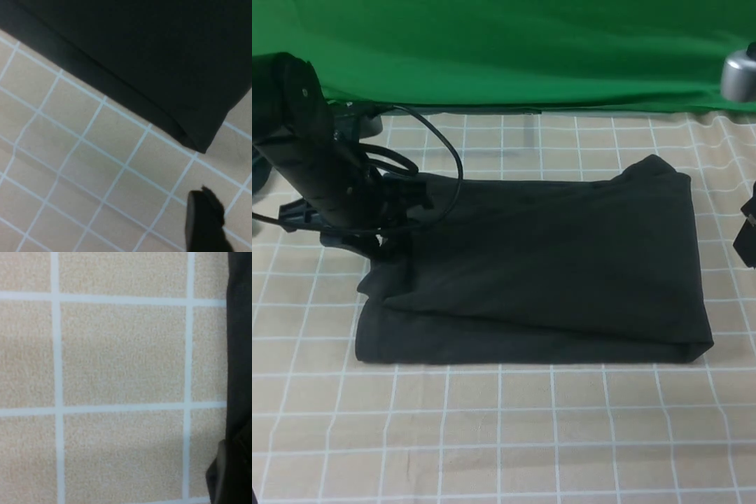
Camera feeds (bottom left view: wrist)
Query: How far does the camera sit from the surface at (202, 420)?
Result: 12.2 centimetres from the camera.
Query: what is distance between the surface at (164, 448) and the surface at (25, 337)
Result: About 6.3 centimetres apart.
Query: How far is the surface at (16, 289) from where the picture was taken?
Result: It's 10.9 centimetres away.
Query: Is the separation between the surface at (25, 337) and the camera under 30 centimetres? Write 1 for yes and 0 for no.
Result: 1
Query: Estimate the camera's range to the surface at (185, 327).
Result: It's roughly 11.7 centimetres from the lens.
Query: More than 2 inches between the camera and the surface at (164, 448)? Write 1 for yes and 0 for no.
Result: 1
